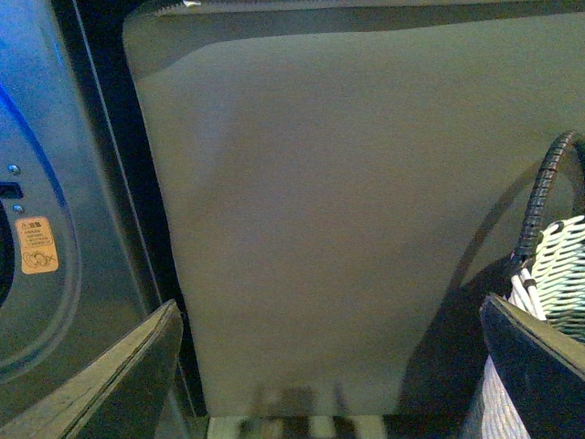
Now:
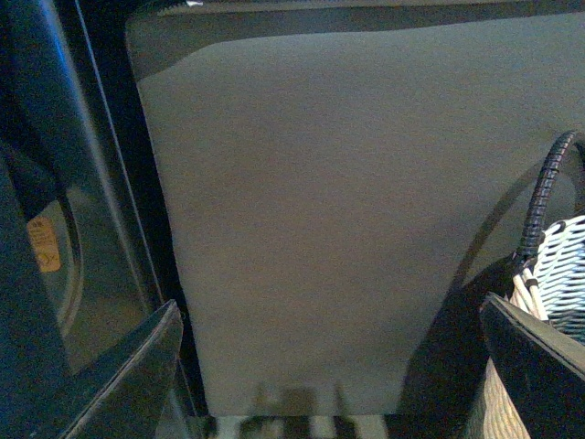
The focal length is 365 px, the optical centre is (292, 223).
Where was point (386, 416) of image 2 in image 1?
[385, 416]
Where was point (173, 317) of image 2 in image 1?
on the gripper
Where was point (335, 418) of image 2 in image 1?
[335, 418]
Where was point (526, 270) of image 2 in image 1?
[524, 270]
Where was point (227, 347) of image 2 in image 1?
[226, 348]
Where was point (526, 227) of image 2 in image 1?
[524, 227]
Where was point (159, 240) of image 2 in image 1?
[158, 240]
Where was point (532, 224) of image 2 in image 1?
[530, 224]
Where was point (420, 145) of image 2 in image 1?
[420, 145]
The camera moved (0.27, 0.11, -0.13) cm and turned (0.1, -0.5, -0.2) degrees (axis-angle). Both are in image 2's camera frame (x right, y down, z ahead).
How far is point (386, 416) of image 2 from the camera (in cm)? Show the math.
Match in image 1: (385, 416)
Lens distortion: small
Without the rotation = (385, 416) rotated by (-0.1, 0.5, 0.2) degrees = (388, 418)
Shift in x = 388 - 386 = 2 px, too small to triangulate
Depth ≈ 52.1 cm
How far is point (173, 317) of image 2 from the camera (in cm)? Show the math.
Match in image 1: it moves with the camera, so can't triangulate
Depth ≈ 9.2 cm
